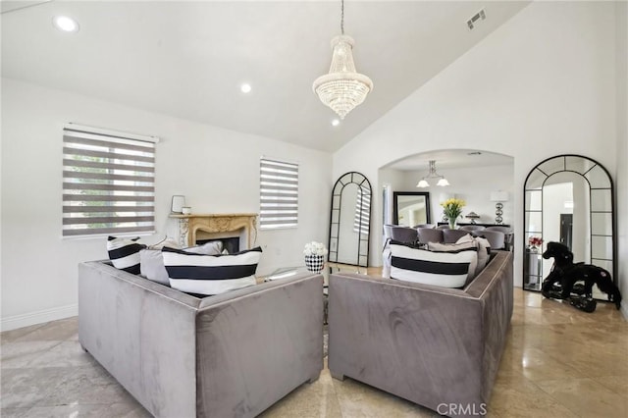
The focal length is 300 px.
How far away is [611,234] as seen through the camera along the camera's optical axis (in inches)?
156

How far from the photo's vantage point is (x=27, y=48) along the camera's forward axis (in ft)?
9.09

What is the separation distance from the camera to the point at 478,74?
4.89 m

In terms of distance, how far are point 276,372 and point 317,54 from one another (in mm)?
3696

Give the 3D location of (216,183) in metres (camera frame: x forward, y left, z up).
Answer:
(4.74, 1.55, 0.40)

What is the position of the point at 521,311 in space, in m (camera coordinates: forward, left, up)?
(3.56, -2.48, -1.23)

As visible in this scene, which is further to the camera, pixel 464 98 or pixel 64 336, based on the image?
pixel 464 98

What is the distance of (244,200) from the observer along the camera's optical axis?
16.9 ft

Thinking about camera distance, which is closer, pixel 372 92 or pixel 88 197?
pixel 88 197

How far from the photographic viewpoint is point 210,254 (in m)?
1.86

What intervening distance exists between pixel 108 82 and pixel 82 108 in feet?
1.44

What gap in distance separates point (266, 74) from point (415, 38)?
214 cm

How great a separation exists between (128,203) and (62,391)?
2307 mm

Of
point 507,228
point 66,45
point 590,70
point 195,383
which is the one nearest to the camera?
point 195,383

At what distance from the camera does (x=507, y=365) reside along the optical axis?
2.32m

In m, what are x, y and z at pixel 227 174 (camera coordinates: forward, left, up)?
(4.89, 1.42, 0.57)

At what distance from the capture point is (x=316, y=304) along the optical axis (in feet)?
6.59

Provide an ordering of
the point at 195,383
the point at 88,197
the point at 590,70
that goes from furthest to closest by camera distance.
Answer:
the point at 590,70 → the point at 88,197 → the point at 195,383

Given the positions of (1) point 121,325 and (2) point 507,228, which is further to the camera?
(2) point 507,228

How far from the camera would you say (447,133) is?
17.0ft

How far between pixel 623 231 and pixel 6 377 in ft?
20.5

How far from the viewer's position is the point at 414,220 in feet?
28.8

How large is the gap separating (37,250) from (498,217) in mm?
8797
